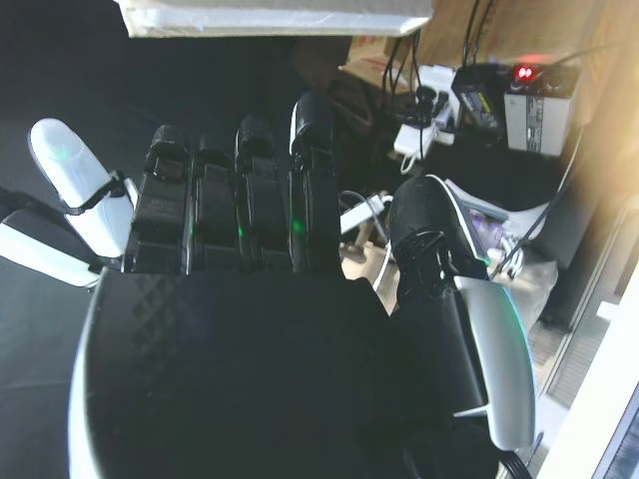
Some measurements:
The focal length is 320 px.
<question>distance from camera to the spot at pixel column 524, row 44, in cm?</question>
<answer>~45.6 cm</answer>
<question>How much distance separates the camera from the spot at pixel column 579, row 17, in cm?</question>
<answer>~40.8 cm</answer>
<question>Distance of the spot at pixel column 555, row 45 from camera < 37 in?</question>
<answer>Yes</answer>
